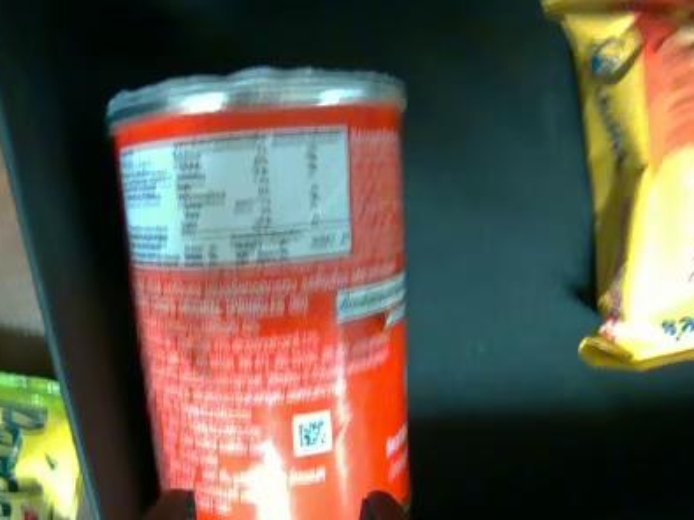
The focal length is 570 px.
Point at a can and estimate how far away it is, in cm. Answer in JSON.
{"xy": [260, 299], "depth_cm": 10.9}
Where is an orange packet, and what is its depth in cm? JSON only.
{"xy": [691, 176], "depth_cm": 14.4}
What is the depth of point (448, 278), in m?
0.181
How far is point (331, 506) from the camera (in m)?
0.116
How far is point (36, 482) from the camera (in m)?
0.172
